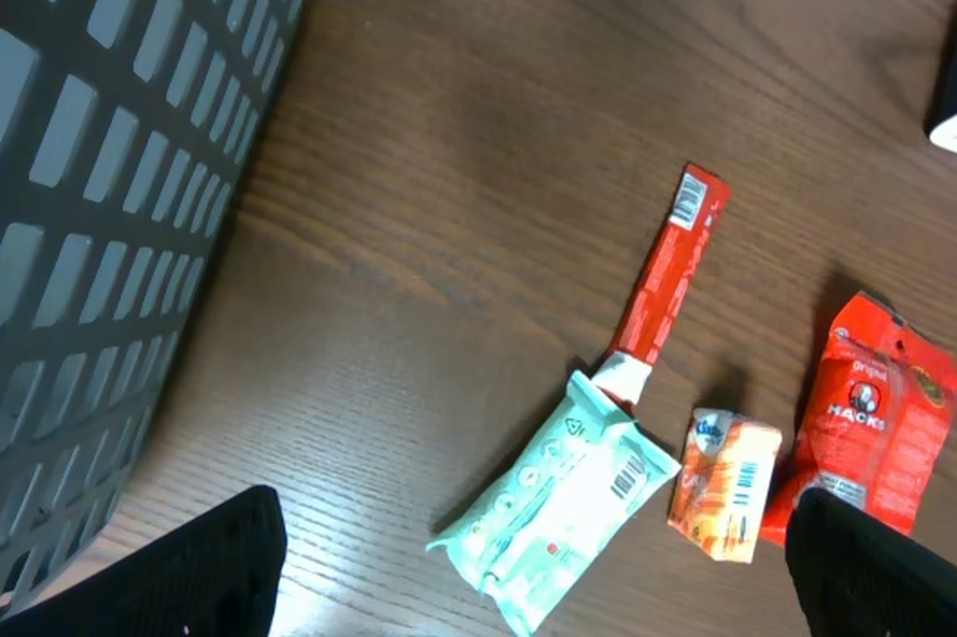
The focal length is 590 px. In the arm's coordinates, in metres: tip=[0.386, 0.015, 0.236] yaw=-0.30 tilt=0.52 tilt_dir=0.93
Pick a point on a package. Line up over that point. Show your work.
Package: pixel (882, 403)
Going straight down, the gripper lands at: (450, 382)
Offset right in the picture ≈ 0.243 m
Offset up in the picture ≈ -0.010 m
Picture right, in the arm's axes = (cos(yaw), sin(yaw)) = (cos(-0.30), sin(-0.30)) = (0.955, -0.296)
Picture up, in the arm's axes = (-sin(yaw), cos(yaw)) = (0.296, 0.955)
Move = offset right × picture right + offset up × picture up = 0.243 × (0.955, -0.296) + (-0.010) × (0.296, 0.955) = (0.229, -0.081) m
Target = tip + move = (0.386, 0.015) + (0.229, -0.081) = (0.615, -0.066) m
Distance to move = √(0.229² + (-0.081)²) = 0.243 m
Lined up before the move (within 0.02 m)? 0.243 ≥ 0.02, so no
